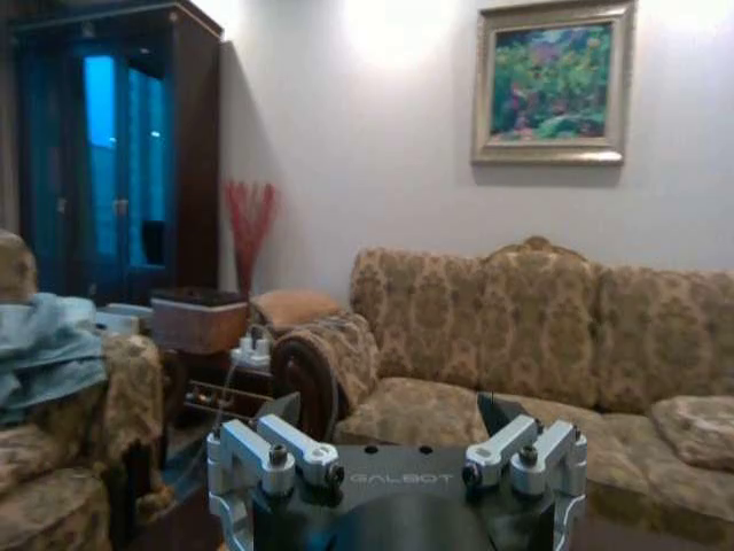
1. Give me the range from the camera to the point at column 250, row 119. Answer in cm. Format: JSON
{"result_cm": 263.7}
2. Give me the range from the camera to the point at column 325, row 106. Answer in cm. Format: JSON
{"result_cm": 247.1}
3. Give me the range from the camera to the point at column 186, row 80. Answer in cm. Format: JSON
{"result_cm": 241.0}
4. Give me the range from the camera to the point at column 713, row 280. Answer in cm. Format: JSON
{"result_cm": 165.5}
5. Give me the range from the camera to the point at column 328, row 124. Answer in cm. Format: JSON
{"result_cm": 247.0}
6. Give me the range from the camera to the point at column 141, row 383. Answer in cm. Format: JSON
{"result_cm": 119.2}
